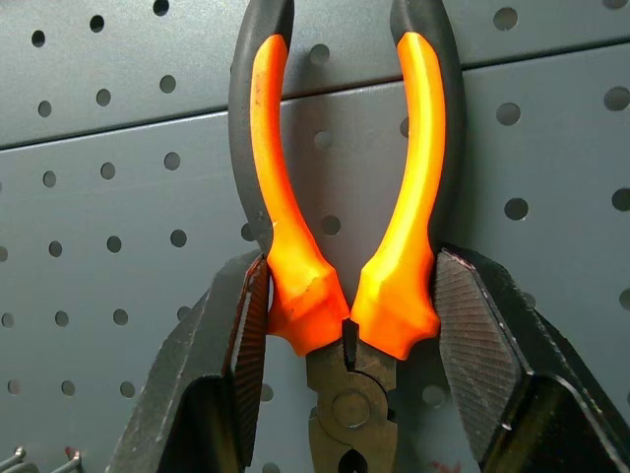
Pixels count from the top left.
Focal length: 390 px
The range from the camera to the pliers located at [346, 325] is 9.1 centimeters.
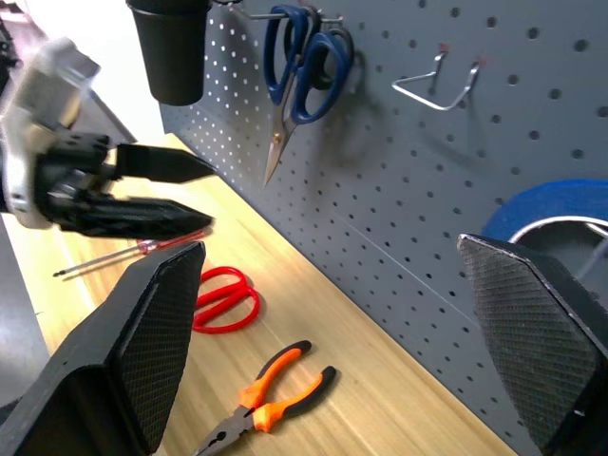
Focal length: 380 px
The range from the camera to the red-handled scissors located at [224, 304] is 42.8 centimeters.
